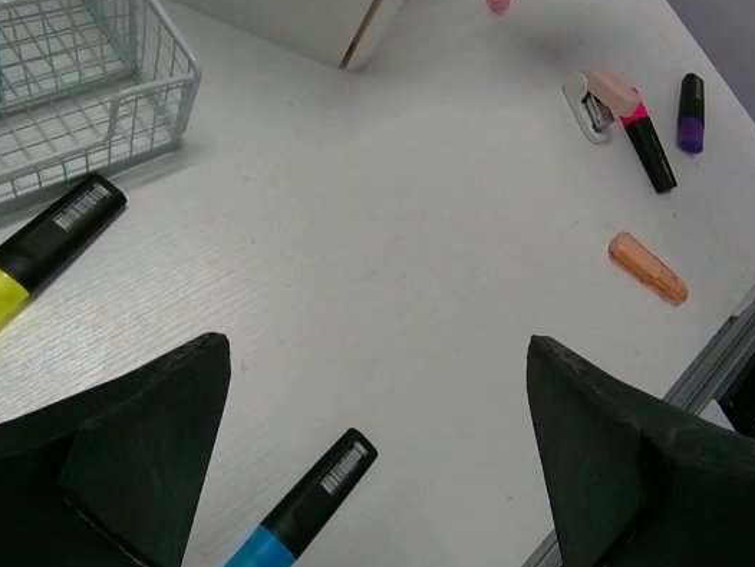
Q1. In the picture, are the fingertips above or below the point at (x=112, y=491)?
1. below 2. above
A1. 2. above

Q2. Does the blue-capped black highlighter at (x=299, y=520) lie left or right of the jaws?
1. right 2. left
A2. 2. left

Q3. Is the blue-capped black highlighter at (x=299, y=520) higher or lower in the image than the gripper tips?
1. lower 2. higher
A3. 1. lower

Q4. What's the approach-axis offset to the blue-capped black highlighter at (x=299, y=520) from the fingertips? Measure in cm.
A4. 1.0 cm

